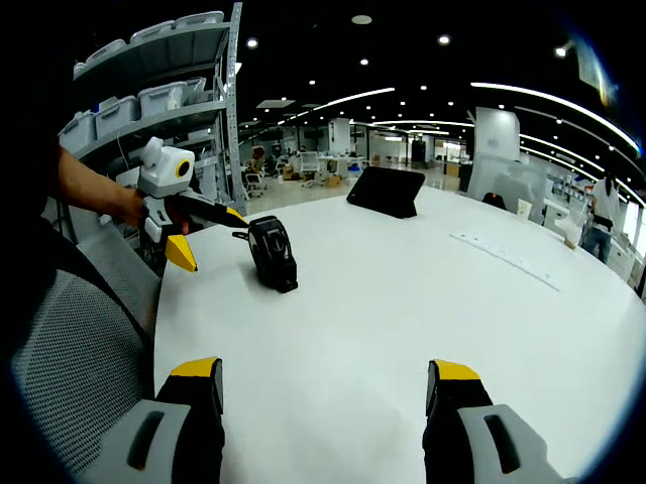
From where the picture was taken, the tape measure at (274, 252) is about 272 mm away.
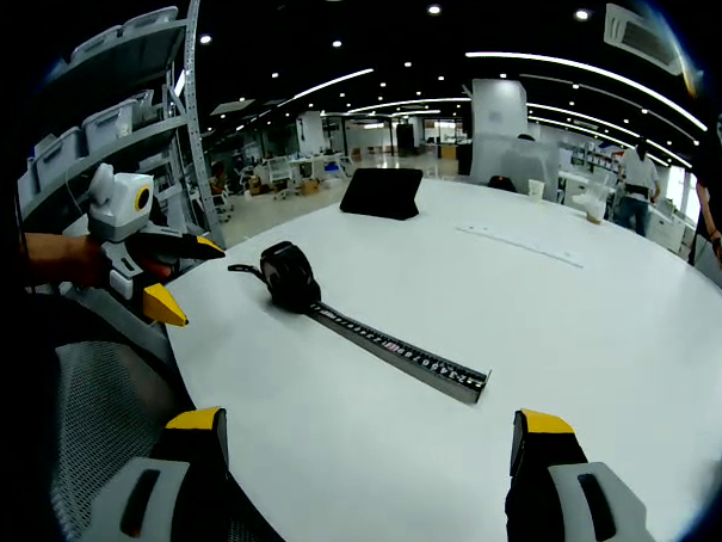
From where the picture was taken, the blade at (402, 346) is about 246 mm away.
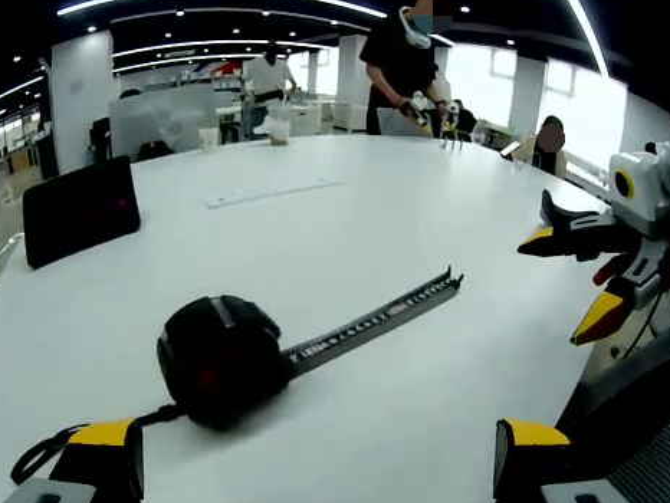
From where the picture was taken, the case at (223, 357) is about 165 mm away.
